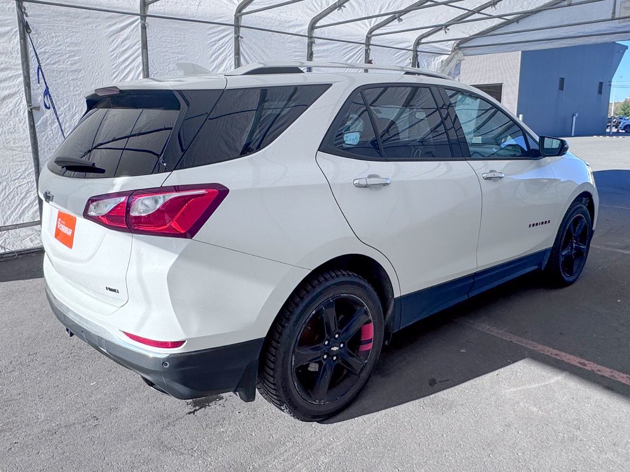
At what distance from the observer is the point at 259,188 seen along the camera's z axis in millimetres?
2229

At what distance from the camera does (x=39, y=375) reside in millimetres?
3191

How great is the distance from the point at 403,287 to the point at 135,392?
64.7 inches

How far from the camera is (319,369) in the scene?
2643 millimetres

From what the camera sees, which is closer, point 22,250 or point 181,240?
point 181,240

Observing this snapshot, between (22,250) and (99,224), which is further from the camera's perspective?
(22,250)

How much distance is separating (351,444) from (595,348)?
1.96 metres

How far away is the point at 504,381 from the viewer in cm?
305

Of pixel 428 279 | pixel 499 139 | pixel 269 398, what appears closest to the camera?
pixel 269 398

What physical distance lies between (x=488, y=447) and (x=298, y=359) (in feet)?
3.25

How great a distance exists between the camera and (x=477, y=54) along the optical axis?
411 inches

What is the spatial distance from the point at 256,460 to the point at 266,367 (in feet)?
1.43

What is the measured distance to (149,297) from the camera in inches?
80.3

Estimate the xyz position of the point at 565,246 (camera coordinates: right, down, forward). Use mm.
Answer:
(2154, 93, 4461)

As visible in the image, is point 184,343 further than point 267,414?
No

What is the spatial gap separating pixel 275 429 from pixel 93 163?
156 centimetres

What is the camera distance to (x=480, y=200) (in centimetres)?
331

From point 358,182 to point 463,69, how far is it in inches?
1189

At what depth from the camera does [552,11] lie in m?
8.90

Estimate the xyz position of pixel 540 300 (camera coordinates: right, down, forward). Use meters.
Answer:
(1.87, 0.54, 4.30)

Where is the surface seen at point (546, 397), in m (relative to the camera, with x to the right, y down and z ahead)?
(1.28, 0.90, 2.88)

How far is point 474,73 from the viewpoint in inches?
1202

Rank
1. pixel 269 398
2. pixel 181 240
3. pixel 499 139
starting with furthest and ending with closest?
1. pixel 499 139
2. pixel 269 398
3. pixel 181 240
